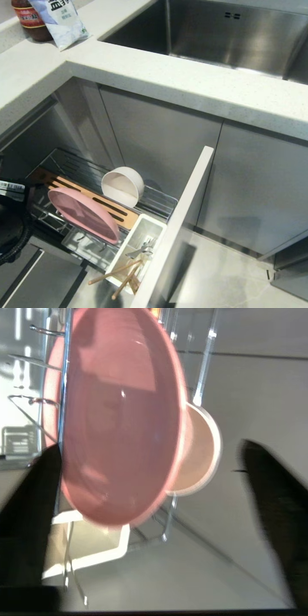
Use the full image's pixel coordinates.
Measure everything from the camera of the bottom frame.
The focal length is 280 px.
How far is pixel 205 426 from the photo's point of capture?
0.322m

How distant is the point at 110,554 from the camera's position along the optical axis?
356 millimetres

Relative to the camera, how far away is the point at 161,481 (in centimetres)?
20.3

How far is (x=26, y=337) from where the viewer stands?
0.530 m

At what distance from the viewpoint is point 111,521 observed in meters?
0.234

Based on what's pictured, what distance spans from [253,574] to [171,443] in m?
0.289

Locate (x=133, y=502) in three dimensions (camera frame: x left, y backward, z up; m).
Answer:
(0.017, -0.228, -0.033)

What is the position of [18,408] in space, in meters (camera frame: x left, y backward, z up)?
(0.286, -0.566, 0.112)

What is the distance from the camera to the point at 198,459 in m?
0.334

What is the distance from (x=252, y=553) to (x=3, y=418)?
525 mm

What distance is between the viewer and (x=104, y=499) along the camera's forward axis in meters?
0.252

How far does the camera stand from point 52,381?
0.901ft

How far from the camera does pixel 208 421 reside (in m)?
0.318

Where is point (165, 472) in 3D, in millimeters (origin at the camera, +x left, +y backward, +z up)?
(-7, -200, -7)
